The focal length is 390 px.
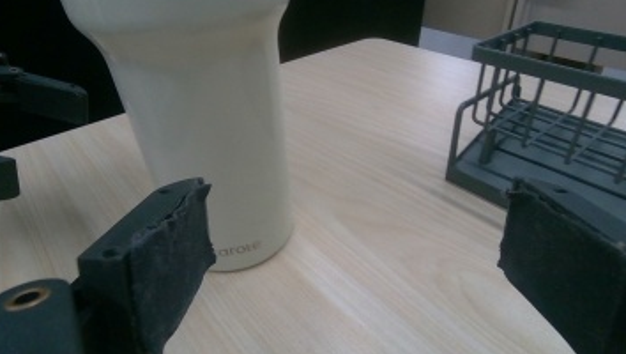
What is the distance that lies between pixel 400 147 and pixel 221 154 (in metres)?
0.20

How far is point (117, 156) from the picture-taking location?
348 mm

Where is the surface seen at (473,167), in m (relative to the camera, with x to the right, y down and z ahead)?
(0.122, -0.007, 0.288)

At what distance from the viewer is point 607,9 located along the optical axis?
1.24 meters

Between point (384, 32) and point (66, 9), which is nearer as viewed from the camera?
point (66, 9)

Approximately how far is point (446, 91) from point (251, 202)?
1.045 feet

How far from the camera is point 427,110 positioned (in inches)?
15.88

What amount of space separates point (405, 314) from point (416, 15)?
3.945 feet

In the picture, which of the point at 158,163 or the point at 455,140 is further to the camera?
the point at 455,140

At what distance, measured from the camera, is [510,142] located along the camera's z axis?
0.29m

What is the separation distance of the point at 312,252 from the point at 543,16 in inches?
61.24

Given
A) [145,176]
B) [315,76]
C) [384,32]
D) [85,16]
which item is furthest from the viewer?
[384,32]

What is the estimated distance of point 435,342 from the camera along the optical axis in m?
0.19

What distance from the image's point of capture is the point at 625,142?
28.3cm

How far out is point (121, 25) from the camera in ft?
0.47

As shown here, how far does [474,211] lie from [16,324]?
0.27 meters

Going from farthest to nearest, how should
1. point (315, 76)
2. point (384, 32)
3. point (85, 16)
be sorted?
point (384, 32), point (315, 76), point (85, 16)

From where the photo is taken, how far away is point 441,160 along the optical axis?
0.33m

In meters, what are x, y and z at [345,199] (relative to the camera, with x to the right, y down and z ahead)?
(0.025, 0.016, 0.288)

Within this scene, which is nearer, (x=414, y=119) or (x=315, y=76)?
(x=414, y=119)

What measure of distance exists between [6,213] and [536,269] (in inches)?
13.59

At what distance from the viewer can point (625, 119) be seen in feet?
1.21

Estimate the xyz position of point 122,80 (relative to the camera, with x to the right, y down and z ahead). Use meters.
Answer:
(-0.083, -0.042, 0.169)
